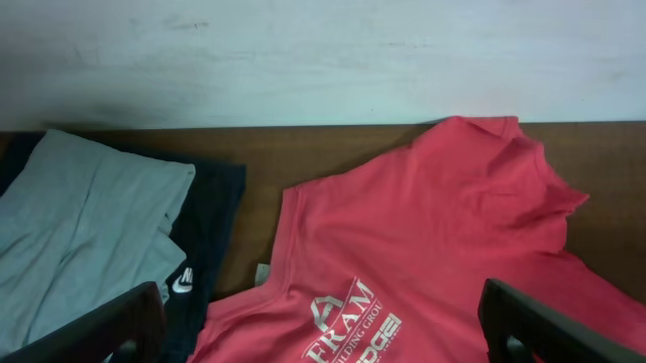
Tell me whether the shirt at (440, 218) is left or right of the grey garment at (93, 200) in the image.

right

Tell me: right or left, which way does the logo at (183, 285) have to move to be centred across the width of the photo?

right

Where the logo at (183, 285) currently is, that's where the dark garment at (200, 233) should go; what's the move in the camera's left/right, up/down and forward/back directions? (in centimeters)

left 1.0 centimeters; down 4.9 centimeters; back 1.9 centimeters

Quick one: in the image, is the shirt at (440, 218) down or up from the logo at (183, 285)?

up

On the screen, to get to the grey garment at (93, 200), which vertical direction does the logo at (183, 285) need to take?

up

